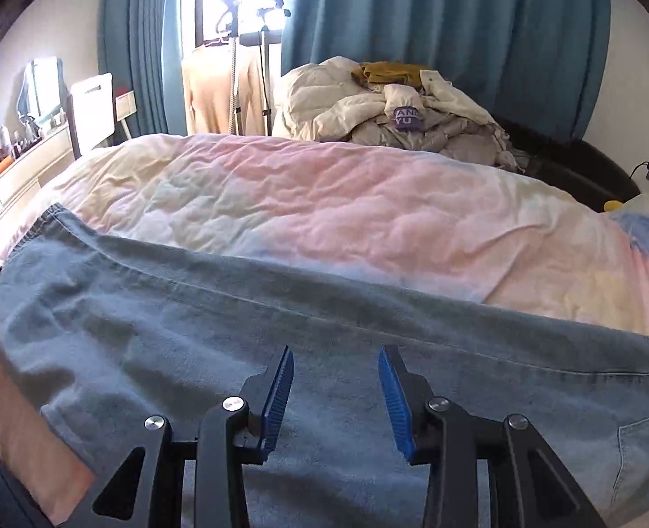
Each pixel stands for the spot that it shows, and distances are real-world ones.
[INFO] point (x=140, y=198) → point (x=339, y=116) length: 71 centimeters
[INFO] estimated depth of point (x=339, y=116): 84 centimeters
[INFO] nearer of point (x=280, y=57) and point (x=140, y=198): point (x=140, y=198)
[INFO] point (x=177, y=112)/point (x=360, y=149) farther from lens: point (x=177, y=112)
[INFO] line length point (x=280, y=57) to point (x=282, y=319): 138 centimeters
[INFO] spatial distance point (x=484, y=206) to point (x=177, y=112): 169 centimeters
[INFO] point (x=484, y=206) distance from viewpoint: 36 centimeters
